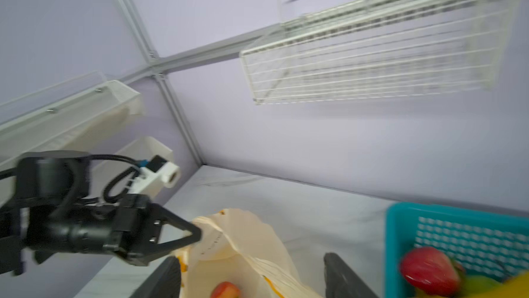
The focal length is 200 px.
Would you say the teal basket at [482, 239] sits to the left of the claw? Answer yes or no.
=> No
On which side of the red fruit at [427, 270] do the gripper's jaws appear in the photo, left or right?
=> left
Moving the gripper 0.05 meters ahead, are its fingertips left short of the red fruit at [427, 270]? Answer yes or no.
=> Yes
